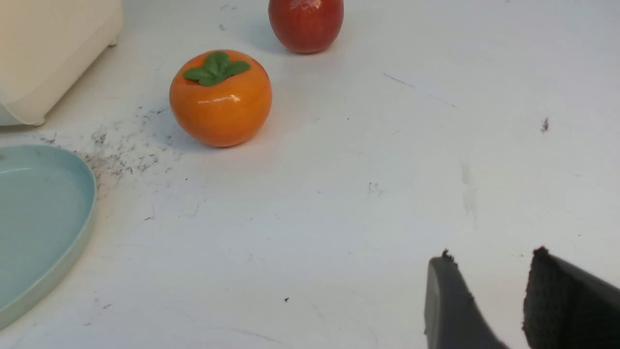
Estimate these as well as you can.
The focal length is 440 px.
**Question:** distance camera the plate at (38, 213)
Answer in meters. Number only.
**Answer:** 0.330

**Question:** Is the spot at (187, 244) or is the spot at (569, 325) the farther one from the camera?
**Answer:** spot at (187, 244)

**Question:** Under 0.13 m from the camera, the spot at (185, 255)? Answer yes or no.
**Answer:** No.

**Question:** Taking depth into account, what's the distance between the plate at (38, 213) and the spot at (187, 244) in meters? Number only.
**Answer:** 0.127

